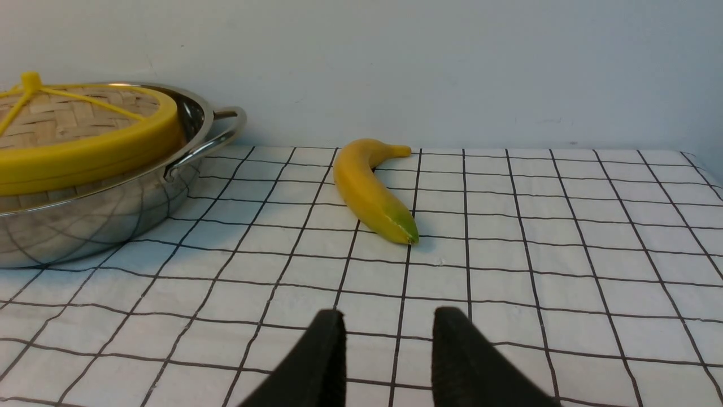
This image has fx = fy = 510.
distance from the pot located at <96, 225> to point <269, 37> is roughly 0.263 metres
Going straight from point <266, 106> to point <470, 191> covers 0.253 metres.
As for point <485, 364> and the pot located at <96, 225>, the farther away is the pot located at <96, 225>.
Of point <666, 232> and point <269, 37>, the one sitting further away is point <269, 37>.
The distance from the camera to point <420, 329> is 0.354 metres.
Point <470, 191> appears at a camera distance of 0.513 metres.
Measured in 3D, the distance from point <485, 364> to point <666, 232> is 0.432 metres.
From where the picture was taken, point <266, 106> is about 0.588 metres away.
